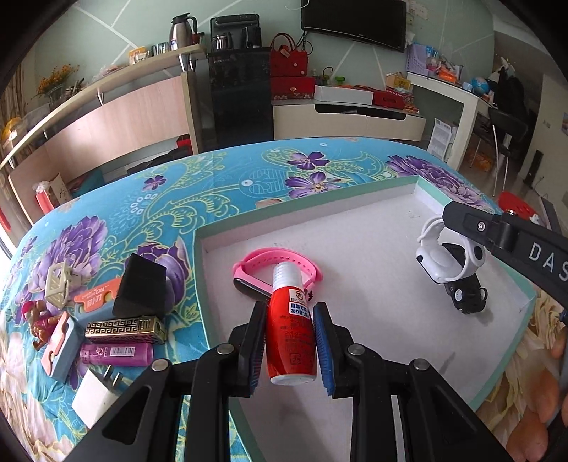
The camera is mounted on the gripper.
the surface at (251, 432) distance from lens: 9.1 cm
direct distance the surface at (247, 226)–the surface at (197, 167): 18.8 cm
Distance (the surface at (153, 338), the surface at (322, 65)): 177.9 cm
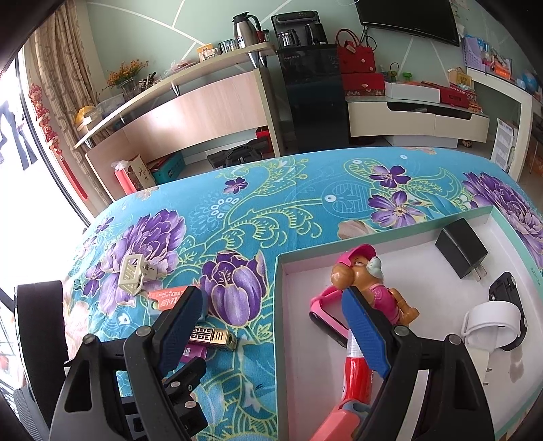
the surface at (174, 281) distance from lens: 23.2 cm
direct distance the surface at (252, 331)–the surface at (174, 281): 12.1 cm
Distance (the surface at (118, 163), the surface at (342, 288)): 156.1 cm
